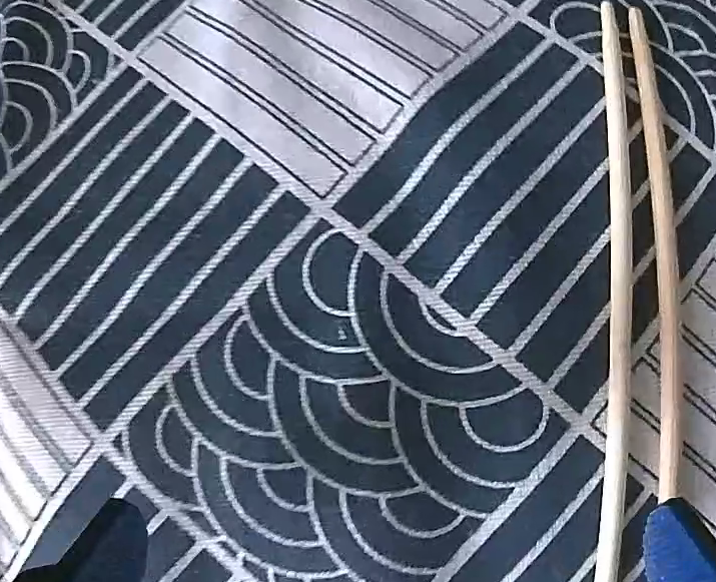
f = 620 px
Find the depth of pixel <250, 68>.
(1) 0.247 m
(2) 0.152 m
(2)

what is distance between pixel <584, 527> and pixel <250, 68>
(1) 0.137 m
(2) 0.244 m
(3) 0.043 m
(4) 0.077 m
(1)

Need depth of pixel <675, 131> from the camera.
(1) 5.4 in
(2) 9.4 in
(1)

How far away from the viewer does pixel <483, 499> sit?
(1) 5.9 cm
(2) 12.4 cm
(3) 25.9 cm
(2)

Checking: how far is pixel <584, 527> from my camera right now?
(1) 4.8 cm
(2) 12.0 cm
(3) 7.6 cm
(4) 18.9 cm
(2)

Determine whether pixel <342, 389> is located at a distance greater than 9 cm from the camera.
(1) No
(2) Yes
(2)

